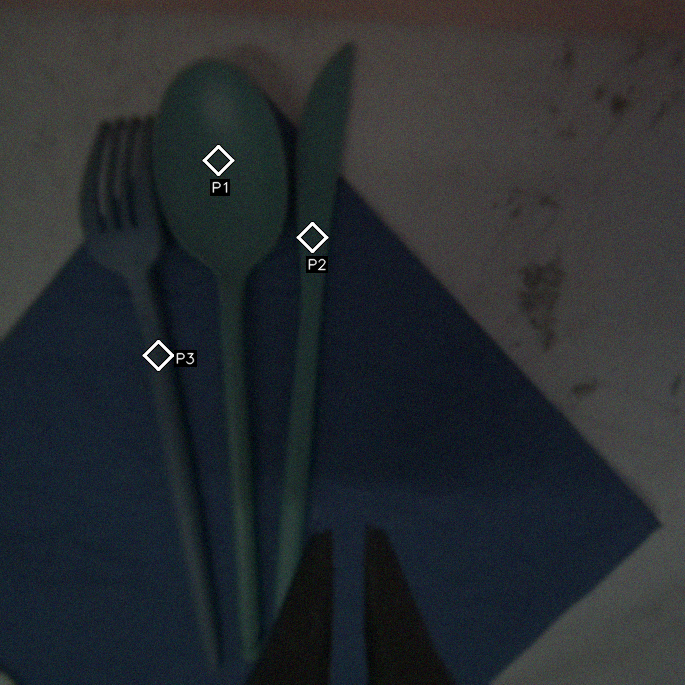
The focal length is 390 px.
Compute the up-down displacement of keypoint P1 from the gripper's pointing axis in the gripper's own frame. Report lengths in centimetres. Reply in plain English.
In the end effector frame, the vertical misalignment between the approach axis and keypoint P1 is 7.9 centimeters up.
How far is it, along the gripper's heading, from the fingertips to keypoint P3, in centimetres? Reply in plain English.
Moving straight along its axis, the tool tip reaches the level of keypoint P3 after 4.7 centimeters.
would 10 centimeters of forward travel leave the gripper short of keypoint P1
no
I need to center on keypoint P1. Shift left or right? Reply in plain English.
Measured against the claw, keypoint P1 lies left.
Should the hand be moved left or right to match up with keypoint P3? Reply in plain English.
In the photo, keypoint P3 is found to the left of the gripper.
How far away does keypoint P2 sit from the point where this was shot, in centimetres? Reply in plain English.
Keypoint P2 appears at a camera distance of 12.3 centimeters.
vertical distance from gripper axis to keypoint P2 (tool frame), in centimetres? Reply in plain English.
The TCP, moving up or down in the tool frame to center on keypoint P2, needs to go 5.7 centimeters up.
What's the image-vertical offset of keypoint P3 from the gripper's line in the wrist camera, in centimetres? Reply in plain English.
In the gripper frame, the vertical correction needed to align with keypoint P3 is 2.5 centimeters up.
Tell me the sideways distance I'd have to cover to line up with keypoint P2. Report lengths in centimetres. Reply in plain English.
I need to move sideways to line up with keypoint P2, and the move is 0.8 centimeters left.
